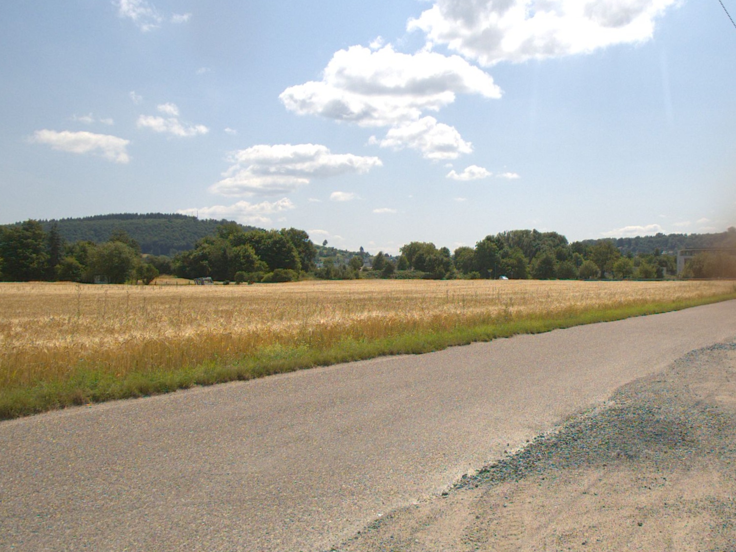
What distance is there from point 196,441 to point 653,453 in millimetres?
3860

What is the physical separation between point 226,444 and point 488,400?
11.7ft

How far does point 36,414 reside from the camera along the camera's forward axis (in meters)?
8.17

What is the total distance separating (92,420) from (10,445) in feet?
3.95

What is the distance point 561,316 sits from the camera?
86.0 ft

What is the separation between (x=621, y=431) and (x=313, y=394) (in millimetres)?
3754

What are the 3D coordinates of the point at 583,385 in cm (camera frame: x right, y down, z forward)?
(288, 140, 1040)

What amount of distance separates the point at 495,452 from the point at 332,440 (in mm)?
1432

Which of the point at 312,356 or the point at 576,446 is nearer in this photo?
the point at 576,446

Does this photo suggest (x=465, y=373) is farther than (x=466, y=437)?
Yes

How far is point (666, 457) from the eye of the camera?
243 inches

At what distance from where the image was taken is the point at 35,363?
10108 millimetres

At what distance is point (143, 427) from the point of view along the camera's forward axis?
295 inches

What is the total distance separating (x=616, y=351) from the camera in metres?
14.5

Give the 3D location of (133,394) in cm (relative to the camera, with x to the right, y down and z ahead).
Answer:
(-268, 130, 921)

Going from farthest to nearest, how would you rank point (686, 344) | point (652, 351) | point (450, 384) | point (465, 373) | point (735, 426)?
point (686, 344), point (652, 351), point (465, 373), point (450, 384), point (735, 426)

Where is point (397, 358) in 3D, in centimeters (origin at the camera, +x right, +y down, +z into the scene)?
(51, 136, 1352)

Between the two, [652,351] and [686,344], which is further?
[686,344]

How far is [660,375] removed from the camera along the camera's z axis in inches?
449

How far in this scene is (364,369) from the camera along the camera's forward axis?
11.8m

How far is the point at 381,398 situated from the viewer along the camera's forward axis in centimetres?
913

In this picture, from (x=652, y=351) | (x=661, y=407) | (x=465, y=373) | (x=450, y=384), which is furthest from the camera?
(x=652, y=351)

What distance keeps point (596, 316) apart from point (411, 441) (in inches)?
751
